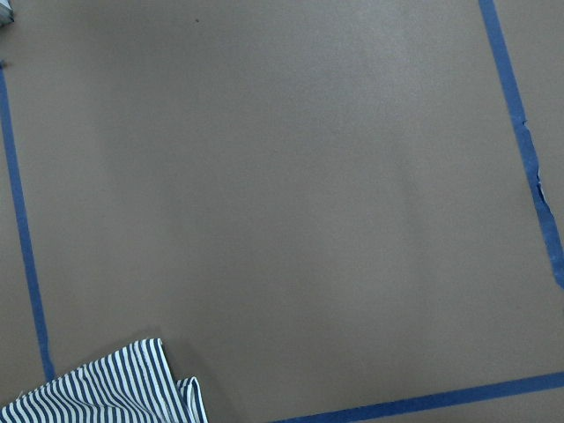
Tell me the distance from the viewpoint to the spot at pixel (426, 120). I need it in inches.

11.8 inches

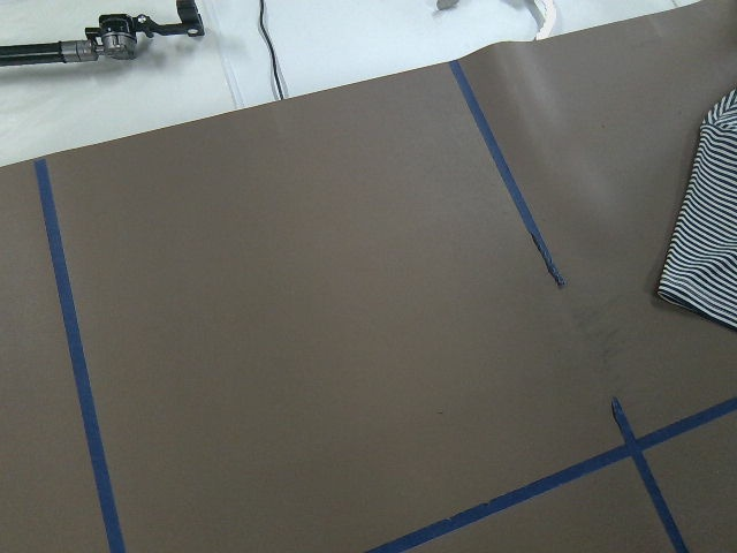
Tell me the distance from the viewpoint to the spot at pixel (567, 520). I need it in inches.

16.5 inches

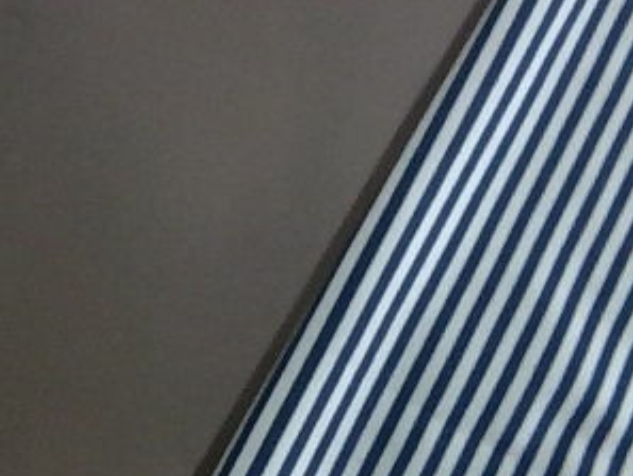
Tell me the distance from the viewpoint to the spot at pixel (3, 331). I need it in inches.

7.7 inches

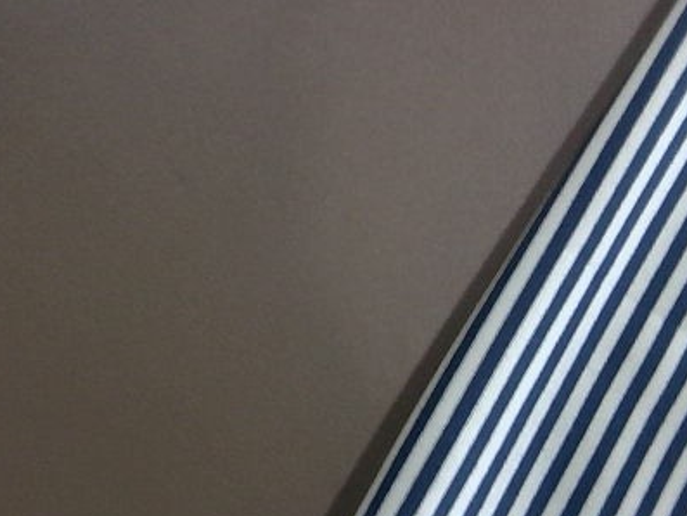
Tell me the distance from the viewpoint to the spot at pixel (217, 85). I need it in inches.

7.0 inches

